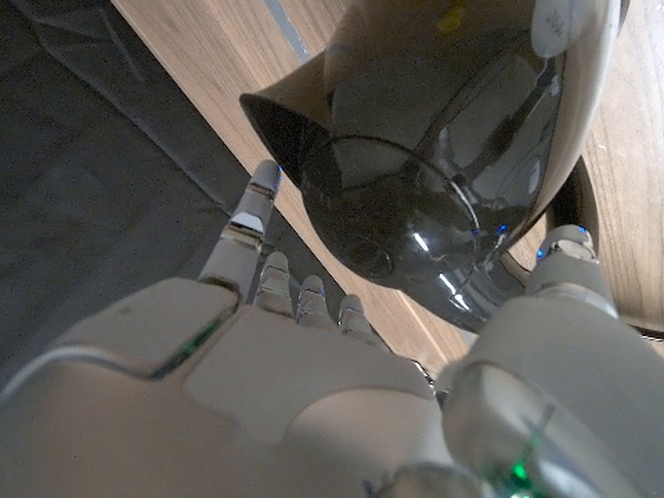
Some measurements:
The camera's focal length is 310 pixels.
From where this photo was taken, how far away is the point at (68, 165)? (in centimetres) Maybe 42.8 cm.
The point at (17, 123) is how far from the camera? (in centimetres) 40.3 cm.
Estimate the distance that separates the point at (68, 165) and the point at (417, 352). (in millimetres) 717 mm
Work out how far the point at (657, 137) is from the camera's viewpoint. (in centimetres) The camera is 22.5 cm from the point at (657, 137).
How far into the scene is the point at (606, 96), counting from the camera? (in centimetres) Estimated at 22.7 cm.
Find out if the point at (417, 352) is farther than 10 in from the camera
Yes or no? Yes.
